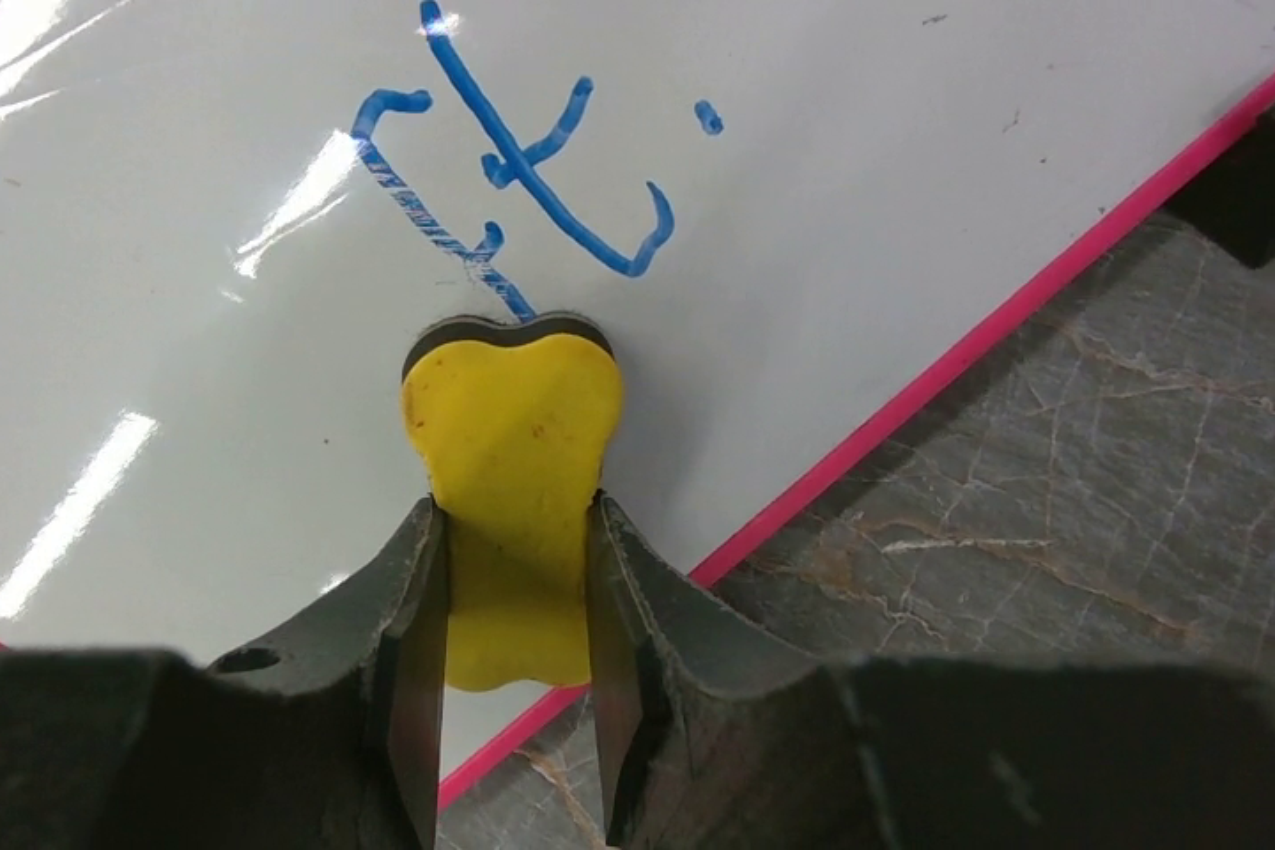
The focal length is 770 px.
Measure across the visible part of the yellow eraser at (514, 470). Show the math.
Real size ≈ 6.6 cm
Edge pixels: (508, 326), (524, 678)
Apparent size = √((524 − 508)² + (678 − 326)²) = 352 px
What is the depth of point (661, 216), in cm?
13.2
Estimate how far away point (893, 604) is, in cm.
16.9
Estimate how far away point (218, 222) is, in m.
0.128
